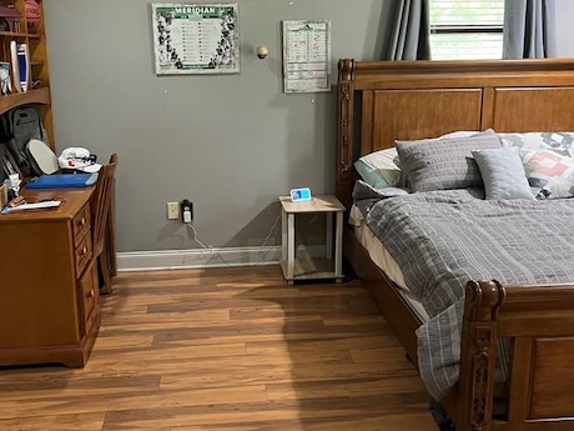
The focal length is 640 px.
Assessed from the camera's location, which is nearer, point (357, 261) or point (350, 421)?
point (350, 421)

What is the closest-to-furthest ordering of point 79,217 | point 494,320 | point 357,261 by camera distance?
point 494,320 < point 79,217 < point 357,261

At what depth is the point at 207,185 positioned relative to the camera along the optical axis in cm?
414

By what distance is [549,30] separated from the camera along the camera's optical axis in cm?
403

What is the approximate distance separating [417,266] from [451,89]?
175 centimetres

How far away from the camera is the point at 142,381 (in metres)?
2.85

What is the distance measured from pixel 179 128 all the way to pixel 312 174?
0.92m

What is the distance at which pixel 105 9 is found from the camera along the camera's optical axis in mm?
3800

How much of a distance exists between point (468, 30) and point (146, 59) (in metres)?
2.05

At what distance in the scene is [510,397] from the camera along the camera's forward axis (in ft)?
6.88

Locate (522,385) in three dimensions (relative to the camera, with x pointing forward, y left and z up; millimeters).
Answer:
(2084, -755, -545)

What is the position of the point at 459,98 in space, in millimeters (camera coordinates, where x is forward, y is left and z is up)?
(4053, -1093, 743)

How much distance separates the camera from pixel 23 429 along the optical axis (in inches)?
98.1

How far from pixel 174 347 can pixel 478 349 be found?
1.65 meters

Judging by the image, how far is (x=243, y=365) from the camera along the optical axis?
9.82 ft

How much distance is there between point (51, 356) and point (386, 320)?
1.65 meters

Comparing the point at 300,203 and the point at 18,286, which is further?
the point at 300,203

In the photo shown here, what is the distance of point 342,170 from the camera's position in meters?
4.09

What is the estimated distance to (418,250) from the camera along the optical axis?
276cm

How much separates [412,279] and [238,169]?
69.7 inches

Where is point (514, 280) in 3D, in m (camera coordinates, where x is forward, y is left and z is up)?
(2.32, -0.82, -0.23)

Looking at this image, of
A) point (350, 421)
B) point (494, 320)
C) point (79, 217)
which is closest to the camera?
point (494, 320)
